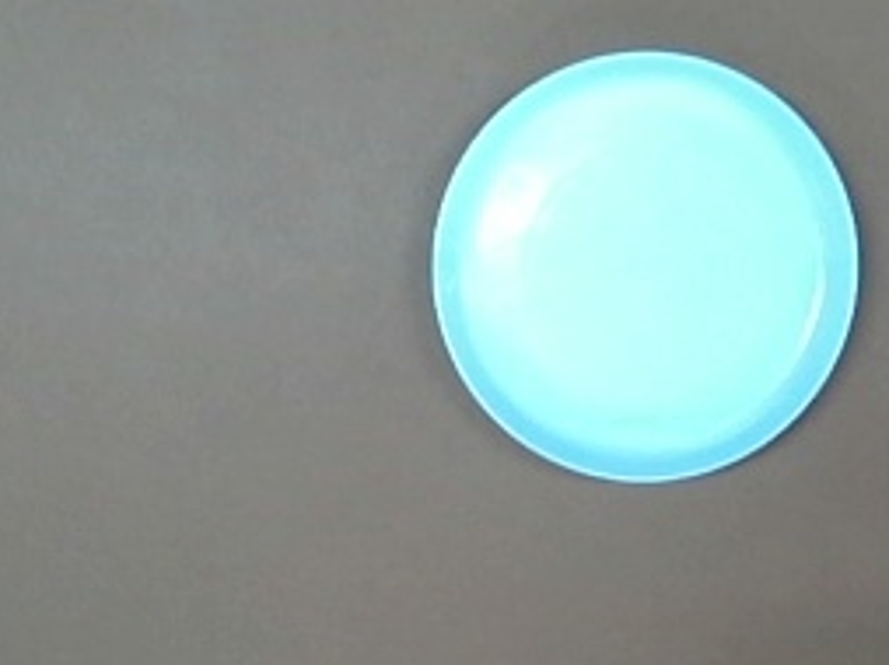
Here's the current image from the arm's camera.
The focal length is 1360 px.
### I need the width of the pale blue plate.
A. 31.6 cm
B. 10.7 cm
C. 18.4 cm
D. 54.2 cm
C.

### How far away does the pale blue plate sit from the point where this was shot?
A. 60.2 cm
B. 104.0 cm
A.

